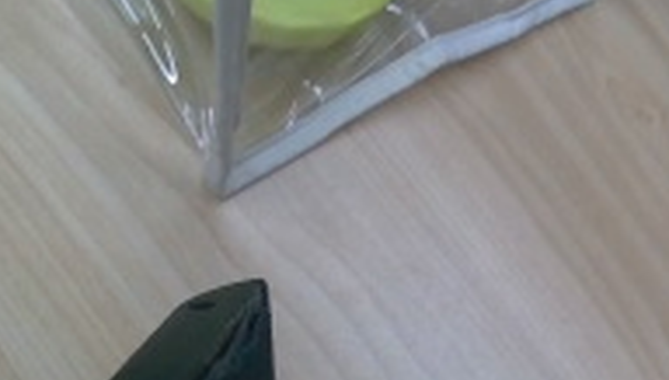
**Question:** Report the depth value at the spot at pixel (x=618, y=364). [mm] Digits only.
**Answer:** 274

**Question:** Looking at this photo, what's the depth of the spot at pixel (x=437, y=78) (mm)? Digits only.
**Answer:** 304

**Question:** Depth reading at the spot at pixel (x=520, y=238) (mm)? Digits only.
**Answer:** 286

**Question:** Please verify whether the lens is less than 200 millimetres from the spot at pixel (x=102, y=137). Write 1 for yes and 0 for no.
**Answer:** 0

**Question:** What's the distance from my viewpoint to the spot at pixel (x=92, y=102) (mm)? Digits only.
**Answer:** 264

**Question:** Distance of the spot at pixel (x=263, y=67) from the lens (mm)? Digits only.
**Answer:** 285

**Question:** Tell me the distance from the viewpoint to the spot at pixel (x=663, y=47). [mm] Digits only.
**Answer:** 345

